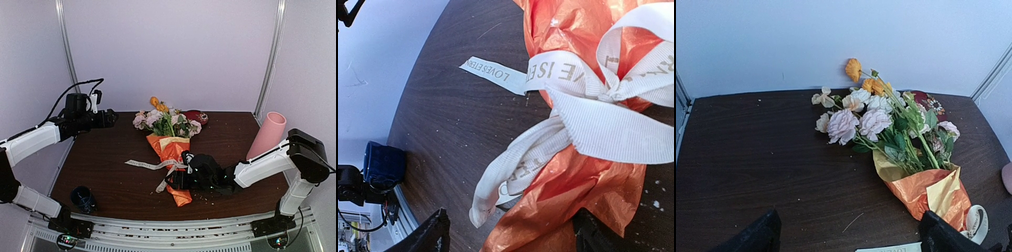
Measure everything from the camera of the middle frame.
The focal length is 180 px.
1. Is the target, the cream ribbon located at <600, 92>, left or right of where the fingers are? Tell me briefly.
My answer: right.
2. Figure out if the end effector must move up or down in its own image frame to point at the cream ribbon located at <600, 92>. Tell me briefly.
Move up in the image.
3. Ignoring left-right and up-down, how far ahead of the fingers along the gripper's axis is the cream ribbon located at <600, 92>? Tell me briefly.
15 millimetres from the fingertips.
